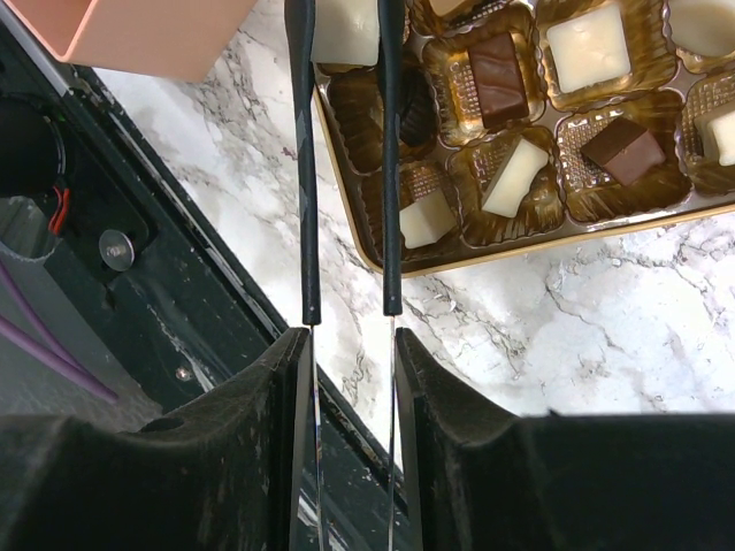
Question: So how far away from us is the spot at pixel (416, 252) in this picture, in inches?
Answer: 8.3 inches from the camera.

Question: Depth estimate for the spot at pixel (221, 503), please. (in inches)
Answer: 2.4 inches from the camera.

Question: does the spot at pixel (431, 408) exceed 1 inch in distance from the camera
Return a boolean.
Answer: true

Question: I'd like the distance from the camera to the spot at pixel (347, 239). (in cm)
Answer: Looks like 26.8 centimeters.

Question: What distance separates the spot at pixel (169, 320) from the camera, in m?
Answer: I'd say 0.327 meters.

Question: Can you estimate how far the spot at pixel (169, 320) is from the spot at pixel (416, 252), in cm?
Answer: About 20.8 centimeters, straight-line.

